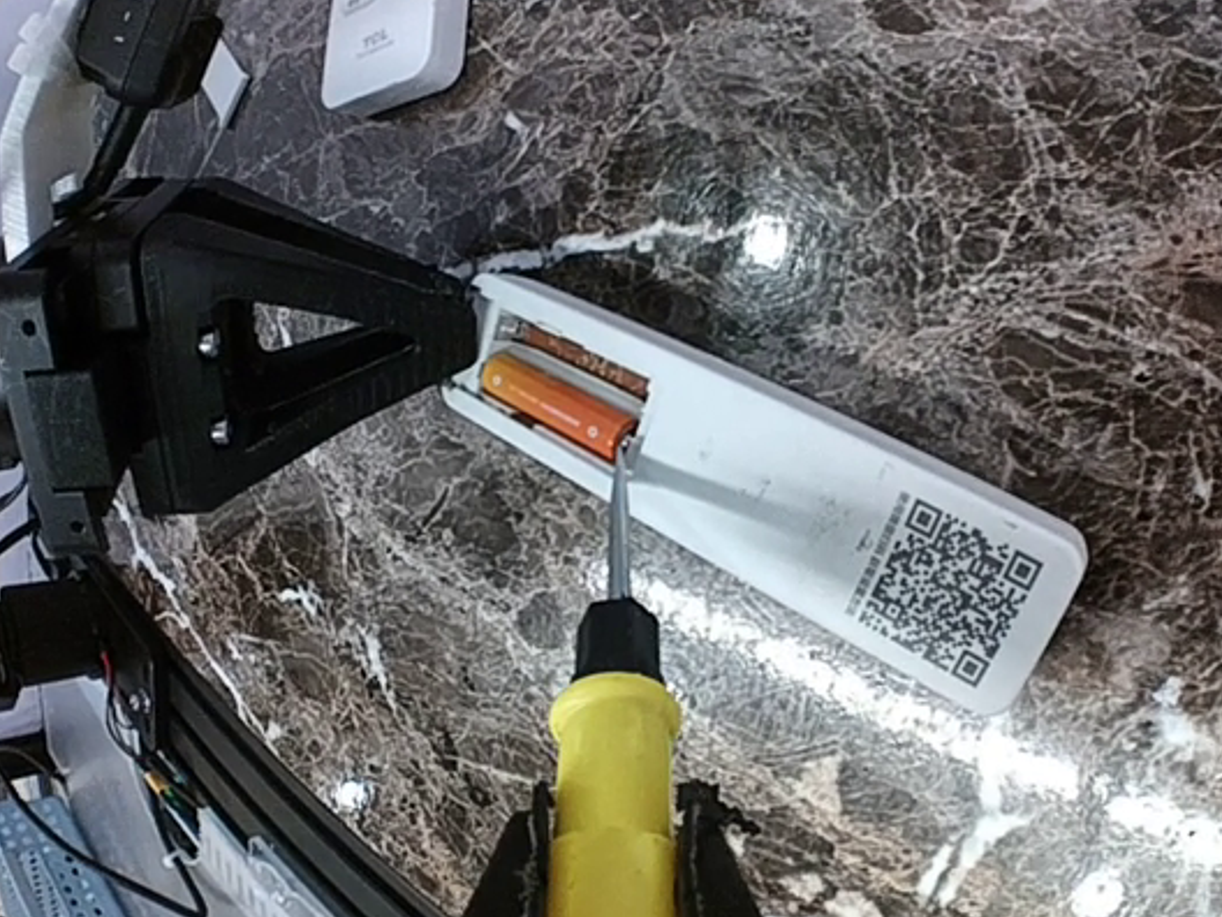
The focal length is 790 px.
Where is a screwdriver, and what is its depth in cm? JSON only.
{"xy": [614, 853], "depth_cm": 7.9}
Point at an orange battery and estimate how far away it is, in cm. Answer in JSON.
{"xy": [556, 406], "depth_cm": 17.6}
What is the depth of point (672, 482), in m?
0.158
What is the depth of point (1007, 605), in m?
0.120
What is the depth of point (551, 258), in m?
0.200
